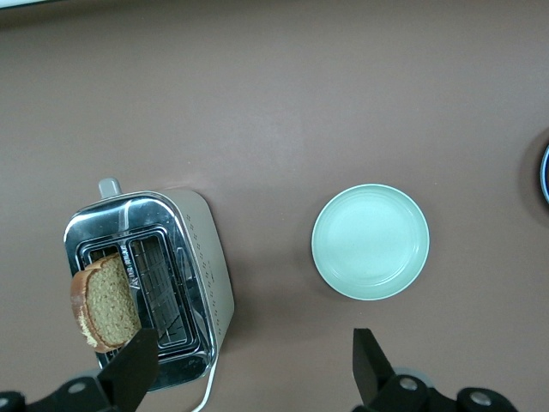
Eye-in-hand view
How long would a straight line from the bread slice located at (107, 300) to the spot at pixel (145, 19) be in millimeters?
459
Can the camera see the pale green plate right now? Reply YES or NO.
YES
